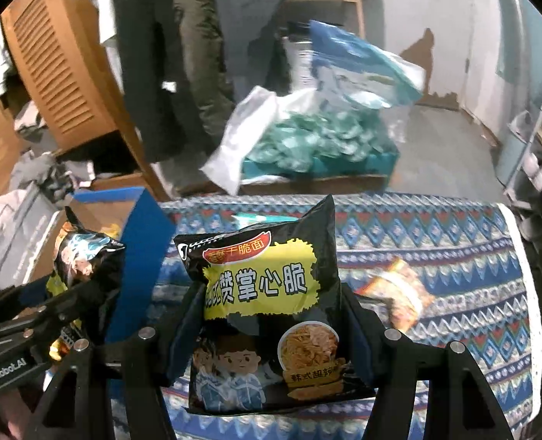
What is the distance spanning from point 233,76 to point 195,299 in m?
0.500

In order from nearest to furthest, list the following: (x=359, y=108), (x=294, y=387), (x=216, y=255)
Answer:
(x=294, y=387) < (x=216, y=255) < (x=359, y=108)

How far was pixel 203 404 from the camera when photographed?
0.263 feet

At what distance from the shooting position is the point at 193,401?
0.269ft

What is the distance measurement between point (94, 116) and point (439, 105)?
1986 mm

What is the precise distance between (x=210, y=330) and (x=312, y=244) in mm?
59

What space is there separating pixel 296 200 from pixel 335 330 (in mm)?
297

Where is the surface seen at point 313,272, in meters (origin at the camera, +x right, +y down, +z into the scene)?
(0.018, 0.022, 0.097)

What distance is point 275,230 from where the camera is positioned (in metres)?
0.104

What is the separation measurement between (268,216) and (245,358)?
0.278 metres

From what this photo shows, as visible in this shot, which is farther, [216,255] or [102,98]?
[102,98]

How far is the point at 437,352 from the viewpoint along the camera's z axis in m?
0.061

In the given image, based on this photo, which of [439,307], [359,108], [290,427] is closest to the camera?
[290,427]

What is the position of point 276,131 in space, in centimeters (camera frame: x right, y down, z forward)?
(1.1, -17.9, 45.9)

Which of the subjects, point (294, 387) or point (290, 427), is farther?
point (290, 427)

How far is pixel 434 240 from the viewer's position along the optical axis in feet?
1.005

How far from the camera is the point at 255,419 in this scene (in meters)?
0.201

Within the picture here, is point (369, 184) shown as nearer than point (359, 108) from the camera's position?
No

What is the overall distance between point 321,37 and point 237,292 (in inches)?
16.50

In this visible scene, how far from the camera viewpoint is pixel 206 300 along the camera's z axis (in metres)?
0.101

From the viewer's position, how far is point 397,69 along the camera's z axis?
0.269m

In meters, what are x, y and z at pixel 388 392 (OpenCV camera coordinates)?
(0.033, 0.048, 0.047)

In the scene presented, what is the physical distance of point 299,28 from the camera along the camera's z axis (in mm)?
539
